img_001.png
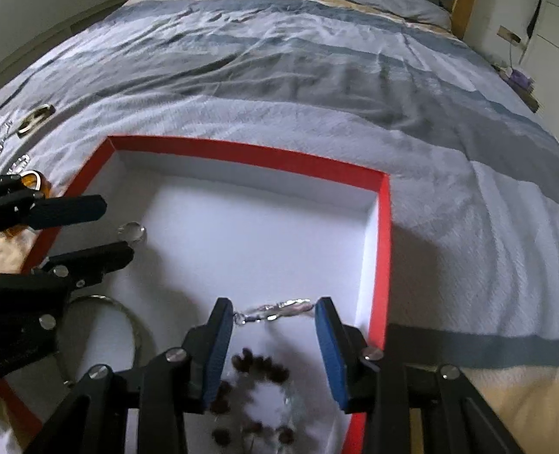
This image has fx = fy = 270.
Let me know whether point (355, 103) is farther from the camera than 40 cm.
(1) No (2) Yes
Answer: (1)
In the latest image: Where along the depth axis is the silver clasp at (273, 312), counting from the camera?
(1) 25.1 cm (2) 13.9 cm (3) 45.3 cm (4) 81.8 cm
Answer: (2)
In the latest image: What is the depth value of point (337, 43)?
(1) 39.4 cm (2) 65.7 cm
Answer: (1)
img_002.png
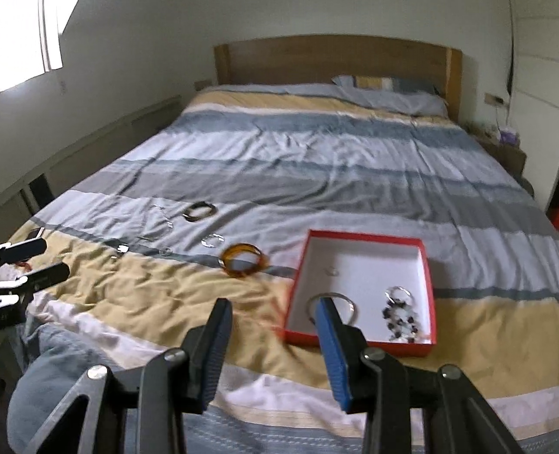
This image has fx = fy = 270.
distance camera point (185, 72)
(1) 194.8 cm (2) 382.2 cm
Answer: (1)
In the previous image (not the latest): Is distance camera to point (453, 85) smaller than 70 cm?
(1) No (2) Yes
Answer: (2)
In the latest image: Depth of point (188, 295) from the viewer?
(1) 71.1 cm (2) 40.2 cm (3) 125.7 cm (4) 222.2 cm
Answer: (2)
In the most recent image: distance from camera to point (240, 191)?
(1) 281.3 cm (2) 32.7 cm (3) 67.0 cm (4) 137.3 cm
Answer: (3)
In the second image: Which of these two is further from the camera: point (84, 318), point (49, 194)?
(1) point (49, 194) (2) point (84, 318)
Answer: (1)
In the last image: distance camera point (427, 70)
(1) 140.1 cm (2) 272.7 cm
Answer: (1)
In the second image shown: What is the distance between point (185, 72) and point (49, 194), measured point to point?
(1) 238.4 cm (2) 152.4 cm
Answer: (2)
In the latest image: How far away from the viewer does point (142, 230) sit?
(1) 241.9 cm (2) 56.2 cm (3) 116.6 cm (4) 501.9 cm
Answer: (2)
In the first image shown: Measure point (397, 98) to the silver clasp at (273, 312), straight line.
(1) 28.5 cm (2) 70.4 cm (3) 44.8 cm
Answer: (1)
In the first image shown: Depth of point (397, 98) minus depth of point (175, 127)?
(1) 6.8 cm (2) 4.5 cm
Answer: (2)
